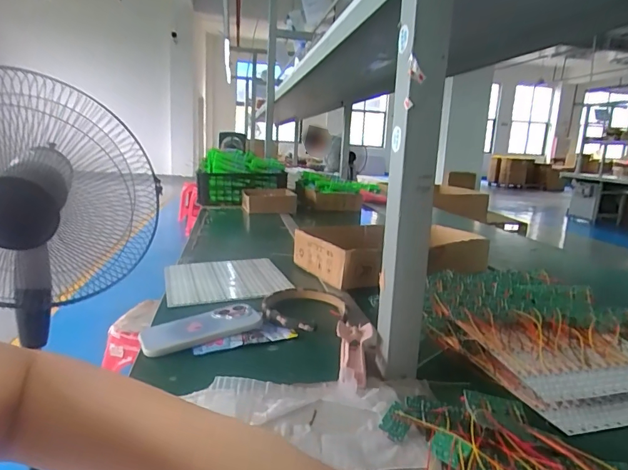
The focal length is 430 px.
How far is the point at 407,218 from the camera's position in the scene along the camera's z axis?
48.8 centimetres

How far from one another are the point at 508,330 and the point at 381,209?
1344mm

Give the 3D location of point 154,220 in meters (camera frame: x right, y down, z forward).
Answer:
(-0.305, -0.028, 0.815)

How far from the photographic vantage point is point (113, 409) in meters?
0.29

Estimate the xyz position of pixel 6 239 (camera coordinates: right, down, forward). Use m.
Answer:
(-0.481, 0.006, 0.669)

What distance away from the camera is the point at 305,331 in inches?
24.94

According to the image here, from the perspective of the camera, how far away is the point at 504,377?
539 mm

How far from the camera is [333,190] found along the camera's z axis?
1799 millimetres

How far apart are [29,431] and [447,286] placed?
1.814ft

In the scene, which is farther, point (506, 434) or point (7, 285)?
point (7, 285)

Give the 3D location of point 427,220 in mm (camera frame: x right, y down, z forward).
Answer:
(128, -16, 483)

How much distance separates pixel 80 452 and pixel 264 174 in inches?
60.71

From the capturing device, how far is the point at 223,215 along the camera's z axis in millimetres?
1640

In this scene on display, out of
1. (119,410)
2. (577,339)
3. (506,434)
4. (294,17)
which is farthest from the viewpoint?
(294,17)

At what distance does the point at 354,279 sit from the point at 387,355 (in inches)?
12.30

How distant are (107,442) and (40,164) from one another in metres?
0.66

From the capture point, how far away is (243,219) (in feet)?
5.22

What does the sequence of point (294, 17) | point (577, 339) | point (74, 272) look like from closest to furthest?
point (577, 339) → point (74, 272) → point (294, 17)

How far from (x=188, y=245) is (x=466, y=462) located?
91.6 centimetres

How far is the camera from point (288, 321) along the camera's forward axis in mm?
630

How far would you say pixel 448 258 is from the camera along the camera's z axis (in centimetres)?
100.2

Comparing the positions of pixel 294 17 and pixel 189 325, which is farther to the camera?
pixel 294 17

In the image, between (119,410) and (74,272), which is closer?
(119,410)
